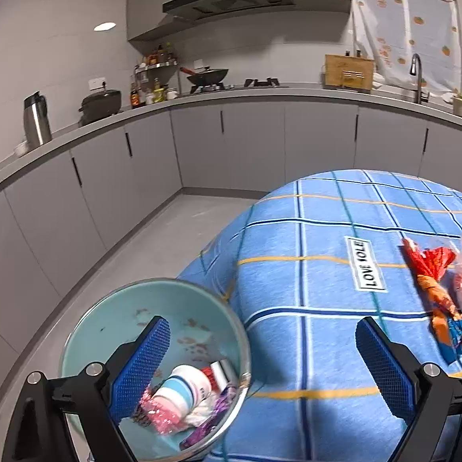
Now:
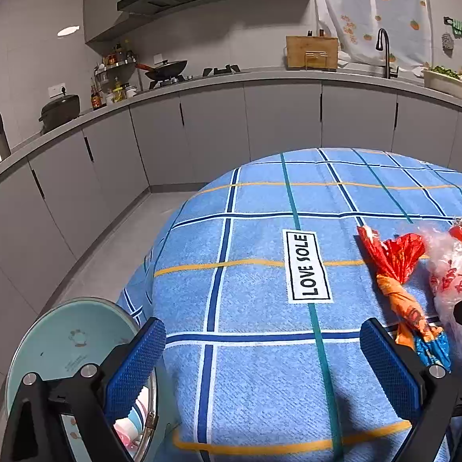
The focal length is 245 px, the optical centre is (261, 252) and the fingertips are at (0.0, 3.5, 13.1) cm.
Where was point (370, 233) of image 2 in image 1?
[412, 244]
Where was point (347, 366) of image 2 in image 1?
[400, 336]
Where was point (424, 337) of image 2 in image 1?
[453, 317]
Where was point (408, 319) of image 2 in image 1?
[442, 305]
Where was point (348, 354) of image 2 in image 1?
[400, 329]
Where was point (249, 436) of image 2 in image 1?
[340, 381]
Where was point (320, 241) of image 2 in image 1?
[373, 247]
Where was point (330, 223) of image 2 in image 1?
[379, 235]
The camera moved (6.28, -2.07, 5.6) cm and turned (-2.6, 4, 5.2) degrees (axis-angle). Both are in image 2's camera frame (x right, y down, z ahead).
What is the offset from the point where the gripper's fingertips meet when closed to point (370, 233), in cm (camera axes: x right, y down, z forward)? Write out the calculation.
In image 1: (412, 244)
Lens distortion: too large to triangulate
Depth ≈ 22.9 cm
Right of the camera ≈ 10.9 cm
Down from the camera ≈ -1.9 cm
From the fingertips = (right, down, depth) - fingertips = (10.9, -1.9, 22.9) - (0.0, 3.5, 13.1) = (10.9, -5.4, 9.8) cm
Between the fingers? no
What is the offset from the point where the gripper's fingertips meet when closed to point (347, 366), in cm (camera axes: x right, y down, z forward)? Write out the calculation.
In image 1: (400, 336)
Lens distortion: noticeable, but triangulation still works here
With the camera's turn undone = (400, 336) rotated by (2.6, -4, -5.2) degrees = (383, 309)
Shift in y = 309 - 366 = -57 px
Pixels from centre = 309 - 252 = 57 px
Depth = (focal length * move down - pixels from centre * move ahead) / shift = (245 * (-2.07) - 57 * 5.6) / (-57) = (-507.15 - 319.2) / (-57) = -826.35 / (-57) = 14.5 cm
Right of the camera ≈ 5.8 cm
Down from the camera ≈ 7.7 cm
From the fingertips = (right, down, depth) - fingertips = (5.8, 7.7, 14.5) - (0.0, 3.5, 13.1) = (5.8, 4.2, 1.4) cm
Between the fingers? no
